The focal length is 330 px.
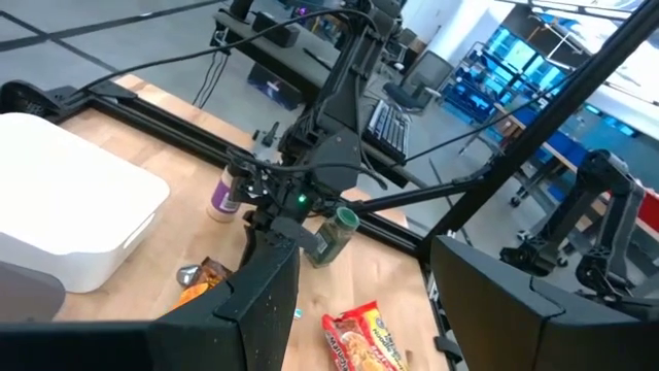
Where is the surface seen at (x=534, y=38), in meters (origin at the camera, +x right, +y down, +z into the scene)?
(2.673, -1.983, 4.357)

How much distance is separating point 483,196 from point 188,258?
0.555m

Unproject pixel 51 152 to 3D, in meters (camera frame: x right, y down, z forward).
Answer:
(-0.316, -0.042, 0.372)

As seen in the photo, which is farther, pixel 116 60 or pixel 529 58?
pixel 529 58

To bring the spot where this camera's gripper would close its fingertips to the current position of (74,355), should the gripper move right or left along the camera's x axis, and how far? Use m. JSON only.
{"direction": "left", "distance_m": 0.038}

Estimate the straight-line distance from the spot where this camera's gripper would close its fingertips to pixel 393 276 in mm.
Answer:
595

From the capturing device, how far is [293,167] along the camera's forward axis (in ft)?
1.332

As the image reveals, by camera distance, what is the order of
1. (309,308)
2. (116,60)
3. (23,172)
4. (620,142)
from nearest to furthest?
(23,172)
(309,308)
(116,60)
(620,142)

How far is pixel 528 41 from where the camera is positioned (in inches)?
172.15

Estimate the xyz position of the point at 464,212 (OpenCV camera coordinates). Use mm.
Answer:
(279, 50, 701)

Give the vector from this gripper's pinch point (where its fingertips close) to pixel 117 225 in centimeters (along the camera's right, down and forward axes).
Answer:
(-23.4, 1.9, 23.6)

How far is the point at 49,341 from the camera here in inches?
1.39

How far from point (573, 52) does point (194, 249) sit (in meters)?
5.338

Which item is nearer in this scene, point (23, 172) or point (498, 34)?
point (23, 172)

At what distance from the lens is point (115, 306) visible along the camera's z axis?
36.0 cm

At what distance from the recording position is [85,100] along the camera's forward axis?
55.5cm

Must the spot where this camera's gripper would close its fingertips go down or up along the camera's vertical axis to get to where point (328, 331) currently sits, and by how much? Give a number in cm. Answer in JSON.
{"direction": "down", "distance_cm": 17.3}

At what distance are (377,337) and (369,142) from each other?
0.599m

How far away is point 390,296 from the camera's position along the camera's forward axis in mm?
620

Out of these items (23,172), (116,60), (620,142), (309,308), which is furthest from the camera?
(620,142)

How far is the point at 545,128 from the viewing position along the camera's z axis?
23.52 inches

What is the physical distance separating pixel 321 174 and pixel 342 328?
0.706 ft

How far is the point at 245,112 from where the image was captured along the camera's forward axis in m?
2.837

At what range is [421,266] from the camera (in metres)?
0.757

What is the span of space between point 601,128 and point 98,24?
5353 millimetres

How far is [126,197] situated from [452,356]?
565mm

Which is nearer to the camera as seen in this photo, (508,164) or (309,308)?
(309,308)
